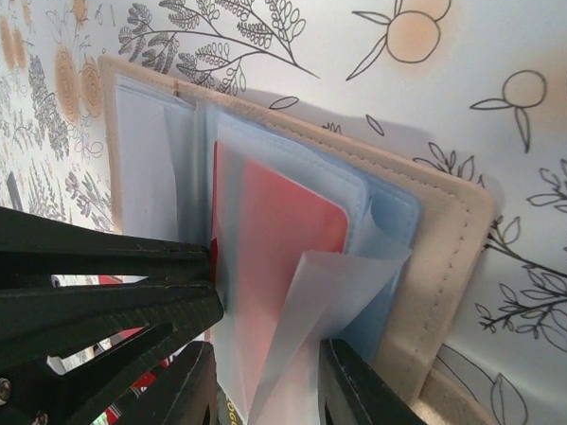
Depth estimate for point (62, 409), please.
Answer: Around 124 mm
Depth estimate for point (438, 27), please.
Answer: Around 73 mm
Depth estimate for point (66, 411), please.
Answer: Around 123 mm
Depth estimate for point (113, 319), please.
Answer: Around 108 mm
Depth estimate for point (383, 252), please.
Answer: Around 87 mm
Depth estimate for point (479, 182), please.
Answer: Around 73 mm
